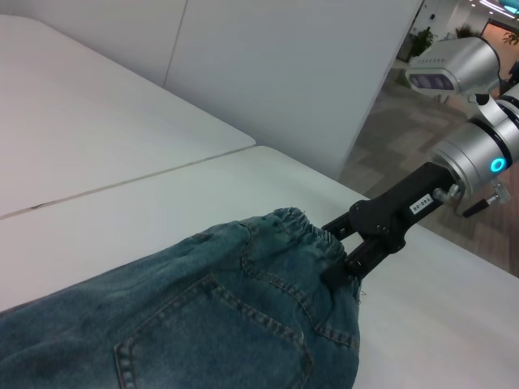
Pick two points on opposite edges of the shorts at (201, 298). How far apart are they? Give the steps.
Actual size ≈ 25.2 cm
Edge pixels: (40, 298), (358, 298)
Size in the image = 358 − 40 = 318 px
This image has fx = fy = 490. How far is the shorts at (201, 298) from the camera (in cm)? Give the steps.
Distance from the camera = focal length × actual size / size in the image = 490 × 25.2 / 318 = 38.8 cm
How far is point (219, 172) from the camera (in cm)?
66.4
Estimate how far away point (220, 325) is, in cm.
37.0
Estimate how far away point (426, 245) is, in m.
0.687
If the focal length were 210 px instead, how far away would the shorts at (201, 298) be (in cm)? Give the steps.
Distance from the camera = focal length × actual size / size in the image = 210 × 25.2 / 318 = 16.6 cm
